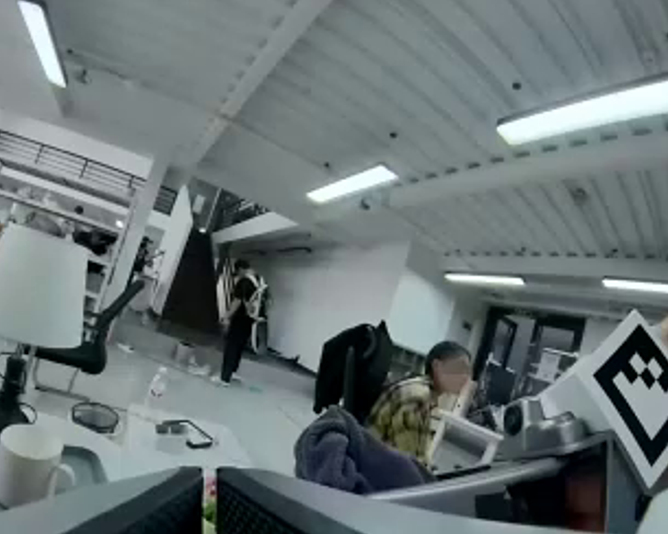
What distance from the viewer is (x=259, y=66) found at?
2293 millimetres

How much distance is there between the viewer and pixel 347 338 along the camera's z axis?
1664 mm

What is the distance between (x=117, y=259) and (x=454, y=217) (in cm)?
403.1

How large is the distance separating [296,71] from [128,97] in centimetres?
178.5

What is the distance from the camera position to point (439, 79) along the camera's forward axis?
231.4cm

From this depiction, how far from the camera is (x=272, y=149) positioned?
3.57 metres

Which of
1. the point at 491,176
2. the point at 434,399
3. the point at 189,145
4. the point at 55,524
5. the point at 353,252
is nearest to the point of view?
the point at 55,524

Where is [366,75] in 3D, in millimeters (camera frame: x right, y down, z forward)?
(307, -1385, 2399)

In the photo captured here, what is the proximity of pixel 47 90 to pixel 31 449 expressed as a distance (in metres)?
4.15

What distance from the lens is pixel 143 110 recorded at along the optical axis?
3.00 meters

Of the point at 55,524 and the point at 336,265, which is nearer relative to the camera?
the point at 55,524

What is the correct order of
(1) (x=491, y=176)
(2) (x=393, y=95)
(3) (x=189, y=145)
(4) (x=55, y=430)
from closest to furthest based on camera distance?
(4) (x=55, y=430)
(2) (x=393, y=95)
(1) (x=491, y=176)
(3) (x=189, y=145)

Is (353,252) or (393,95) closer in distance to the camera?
(393,95)

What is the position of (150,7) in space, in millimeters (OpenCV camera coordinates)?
(-1090, -1887, 1795)

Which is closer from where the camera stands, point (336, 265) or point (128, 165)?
point (128, 165)

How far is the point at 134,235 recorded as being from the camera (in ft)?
11.38

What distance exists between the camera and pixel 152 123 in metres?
3.23

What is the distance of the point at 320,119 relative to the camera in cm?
297.9

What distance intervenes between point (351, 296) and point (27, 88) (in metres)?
5.04

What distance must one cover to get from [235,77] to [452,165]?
207.5 cm

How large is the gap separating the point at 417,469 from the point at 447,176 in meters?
3.52

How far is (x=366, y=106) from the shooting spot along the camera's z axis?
8.933 ft

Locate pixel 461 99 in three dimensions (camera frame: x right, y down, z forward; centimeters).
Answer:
(97.4, -119.9, 244.2)
